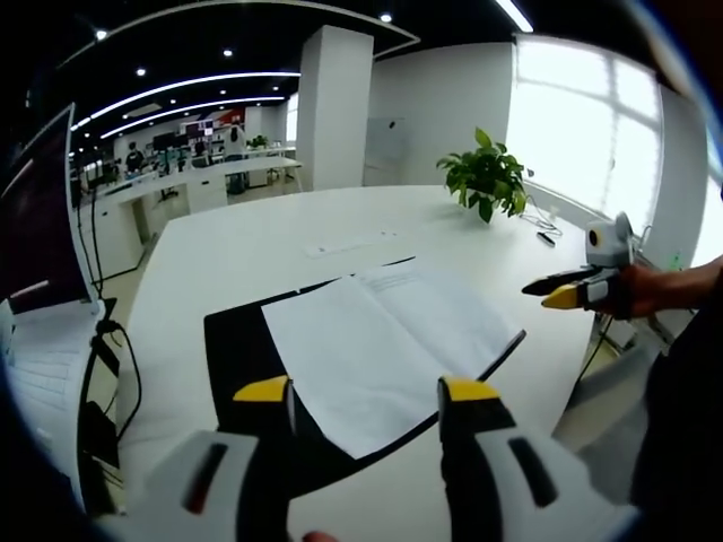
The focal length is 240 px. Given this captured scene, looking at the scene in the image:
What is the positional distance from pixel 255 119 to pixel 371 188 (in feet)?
23.47

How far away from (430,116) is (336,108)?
1.20 m

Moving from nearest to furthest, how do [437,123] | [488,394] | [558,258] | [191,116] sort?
[488,394]
[558,258]
[437,123]
[191,116]

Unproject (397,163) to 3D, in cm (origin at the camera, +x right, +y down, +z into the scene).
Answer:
(47.4, -157.0, 319.3)

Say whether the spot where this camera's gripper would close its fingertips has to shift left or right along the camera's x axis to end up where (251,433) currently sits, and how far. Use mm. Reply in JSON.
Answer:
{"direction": "left", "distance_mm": 47}

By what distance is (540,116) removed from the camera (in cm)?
150.3

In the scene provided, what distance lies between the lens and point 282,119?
6286 millimetres

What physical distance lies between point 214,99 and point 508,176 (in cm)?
739.9

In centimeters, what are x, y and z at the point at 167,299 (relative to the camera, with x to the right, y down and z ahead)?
(-40.7, 5.9, 36.6)

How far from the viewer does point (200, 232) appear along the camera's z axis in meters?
0.65

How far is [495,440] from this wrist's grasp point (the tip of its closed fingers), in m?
0.07

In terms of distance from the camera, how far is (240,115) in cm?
550.9

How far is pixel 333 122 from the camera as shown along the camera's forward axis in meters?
2.45

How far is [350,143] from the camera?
9.004 feet

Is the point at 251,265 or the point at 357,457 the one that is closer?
the point at 357,457

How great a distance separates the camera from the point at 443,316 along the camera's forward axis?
15.13 inches

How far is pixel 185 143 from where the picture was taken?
3.46 meters

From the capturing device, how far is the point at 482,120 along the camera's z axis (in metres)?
2.01

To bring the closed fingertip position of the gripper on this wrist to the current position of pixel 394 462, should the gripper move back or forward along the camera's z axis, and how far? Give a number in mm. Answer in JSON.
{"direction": "forward", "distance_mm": 77}

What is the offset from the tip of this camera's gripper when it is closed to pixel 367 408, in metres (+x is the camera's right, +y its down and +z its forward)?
(0.000, 0.103, 0.132)

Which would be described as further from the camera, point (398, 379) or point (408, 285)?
point (408, 285)

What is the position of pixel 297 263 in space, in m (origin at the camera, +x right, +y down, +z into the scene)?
(-0.149, -0.017, 0.520)

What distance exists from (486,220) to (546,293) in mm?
608

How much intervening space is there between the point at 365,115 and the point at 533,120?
2050 mm

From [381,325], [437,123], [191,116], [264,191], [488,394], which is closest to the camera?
[488,394]

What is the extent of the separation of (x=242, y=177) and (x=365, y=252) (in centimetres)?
439.5

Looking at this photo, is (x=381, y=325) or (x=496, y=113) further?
(x=496, y=113)
